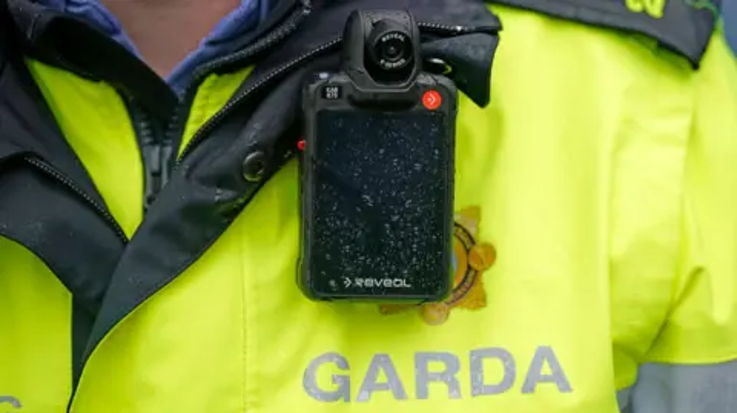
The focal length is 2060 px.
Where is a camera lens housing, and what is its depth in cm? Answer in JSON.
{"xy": [390, 51], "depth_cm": 74.6}
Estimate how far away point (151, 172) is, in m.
0.790
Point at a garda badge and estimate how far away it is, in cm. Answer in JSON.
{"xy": [462, 272], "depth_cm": 78.9}
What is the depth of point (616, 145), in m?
0.807
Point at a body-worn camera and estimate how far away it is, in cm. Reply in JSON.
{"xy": [378, 171], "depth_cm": 75.6}
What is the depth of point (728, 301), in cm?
80.4
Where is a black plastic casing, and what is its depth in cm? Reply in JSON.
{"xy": [378, 106], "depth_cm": 75.0}
